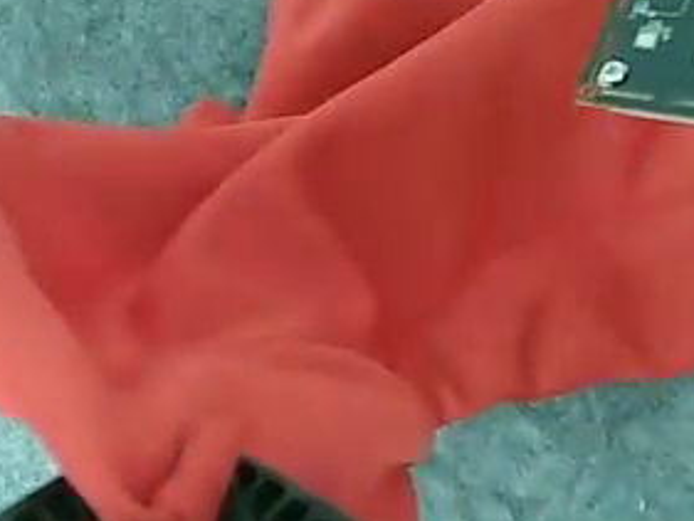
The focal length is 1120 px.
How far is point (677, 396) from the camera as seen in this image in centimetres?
26.7

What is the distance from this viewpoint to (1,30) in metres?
0.250

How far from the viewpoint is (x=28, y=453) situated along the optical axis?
10.34 inches

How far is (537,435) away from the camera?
0.873ft

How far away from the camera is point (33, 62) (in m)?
0.251
